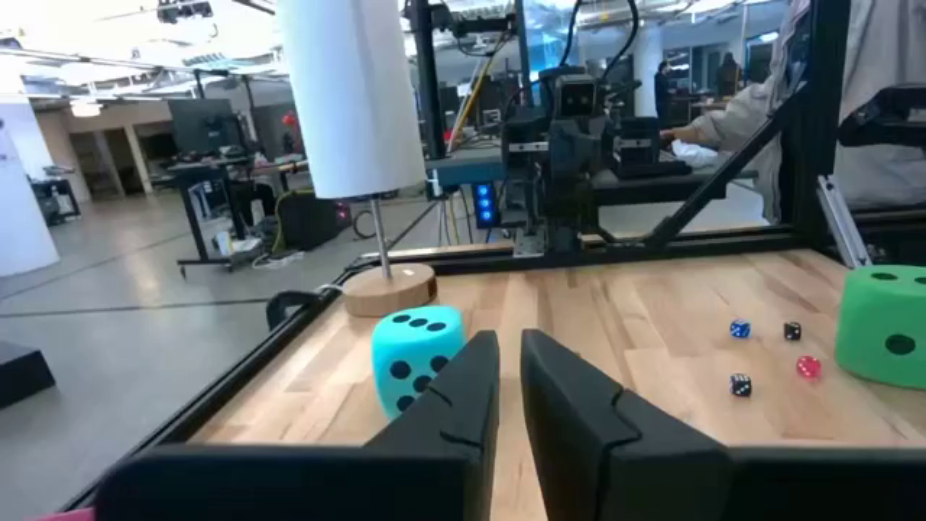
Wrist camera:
Q1. Operator question: is the teal soft cube die at pixel (420,335) on the right of the gripper?
A1. no

Q2. In gripper-forward terms, how far away is the teal soft cube die at pixel (420,335) from the tips?
A2. Roughly 252mm ahead of the tips.

Q3. Please report the distance between the lens and the bright green die at pixel (883,316).
A3. 368mm from the camera.

Q4. Do we move right or left to line up with the bright green die at pixel (883,316)?
A4. That's right.

